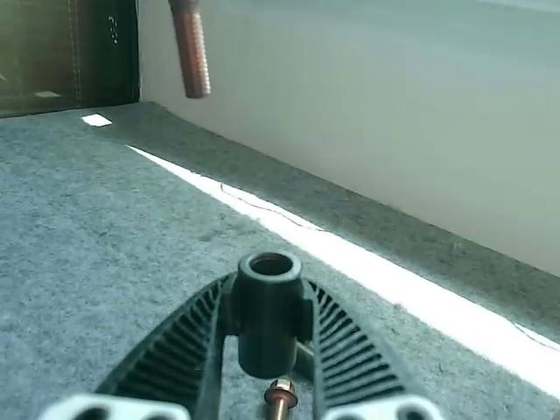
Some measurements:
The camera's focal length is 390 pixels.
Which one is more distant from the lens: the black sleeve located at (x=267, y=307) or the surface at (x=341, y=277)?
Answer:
the surface at (x=341, y=277)
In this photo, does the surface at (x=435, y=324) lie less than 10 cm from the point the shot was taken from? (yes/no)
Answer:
No.
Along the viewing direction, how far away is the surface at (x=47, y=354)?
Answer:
That's 25 cm.
